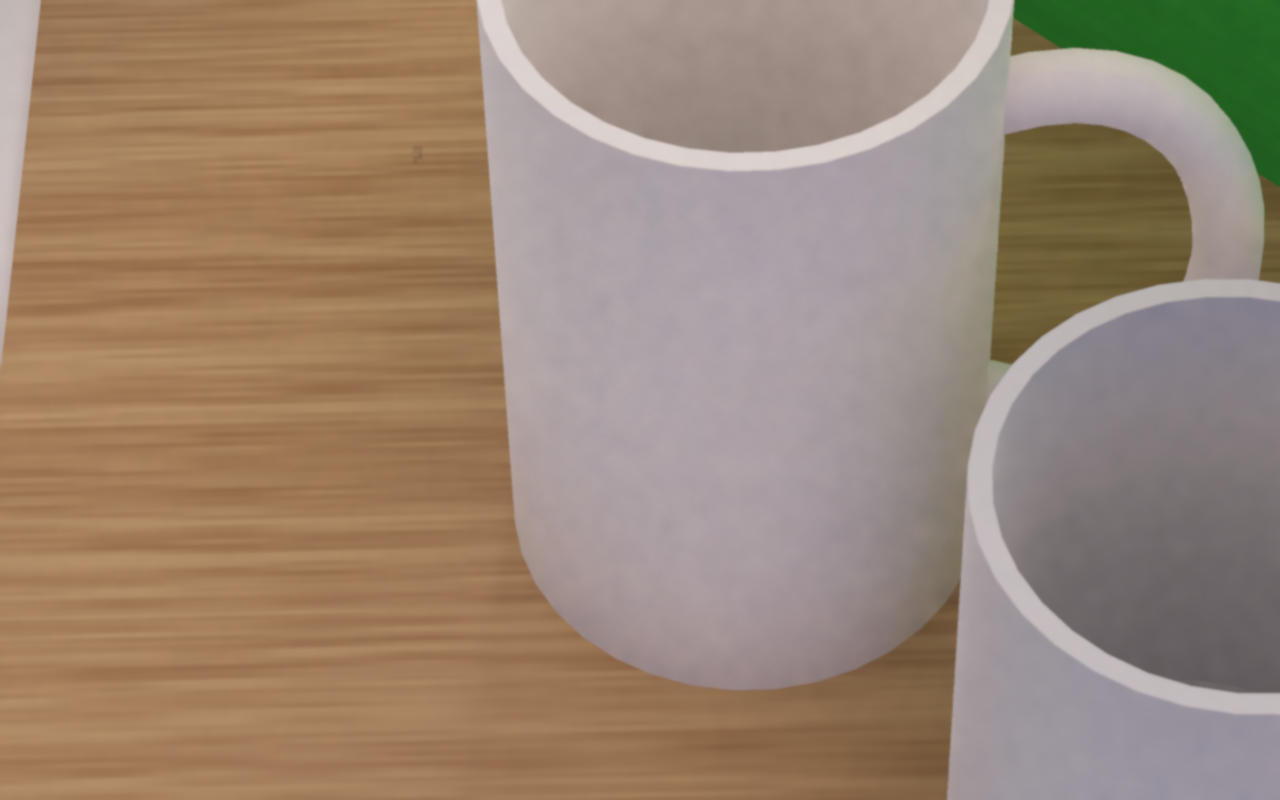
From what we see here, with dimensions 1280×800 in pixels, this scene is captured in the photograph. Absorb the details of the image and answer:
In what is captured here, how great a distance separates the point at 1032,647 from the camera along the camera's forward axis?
20.35 inches

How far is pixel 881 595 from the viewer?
0.608m

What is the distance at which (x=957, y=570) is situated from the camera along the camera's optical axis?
2.052 feet

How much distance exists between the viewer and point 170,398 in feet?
2.146

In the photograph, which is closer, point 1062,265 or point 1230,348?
point 1230,348

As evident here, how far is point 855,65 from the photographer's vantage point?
23.84 inches

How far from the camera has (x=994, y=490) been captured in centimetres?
54.1

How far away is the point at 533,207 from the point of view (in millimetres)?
556

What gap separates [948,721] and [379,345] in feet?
0.366

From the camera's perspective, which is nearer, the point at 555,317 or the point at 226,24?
the point at 555,317

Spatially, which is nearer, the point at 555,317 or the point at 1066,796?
the point at 1066,796

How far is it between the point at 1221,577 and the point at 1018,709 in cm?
7.3

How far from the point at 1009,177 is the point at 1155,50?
0.101ft

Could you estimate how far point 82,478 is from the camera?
64.4 cm

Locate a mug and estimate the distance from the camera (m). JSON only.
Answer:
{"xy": [776, 303], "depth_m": 0.550}

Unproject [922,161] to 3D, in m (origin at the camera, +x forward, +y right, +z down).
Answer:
(0.540, 0.036, -0.030)

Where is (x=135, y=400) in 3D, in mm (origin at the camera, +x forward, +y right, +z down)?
(654, -78, 0)

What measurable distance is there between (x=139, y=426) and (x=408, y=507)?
45 mm
